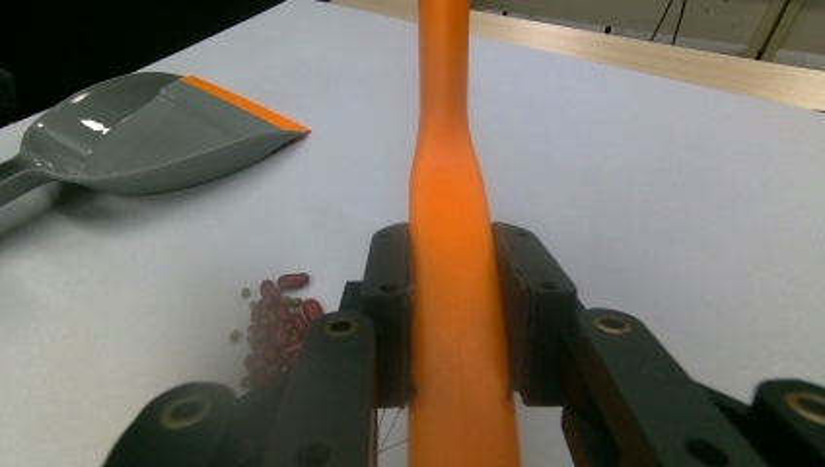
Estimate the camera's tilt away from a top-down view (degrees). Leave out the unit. 43
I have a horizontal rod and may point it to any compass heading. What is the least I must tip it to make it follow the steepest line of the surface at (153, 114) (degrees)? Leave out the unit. 2
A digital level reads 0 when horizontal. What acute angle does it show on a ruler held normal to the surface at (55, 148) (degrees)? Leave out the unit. 30
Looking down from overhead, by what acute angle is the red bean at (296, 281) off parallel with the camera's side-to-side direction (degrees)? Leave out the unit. 3
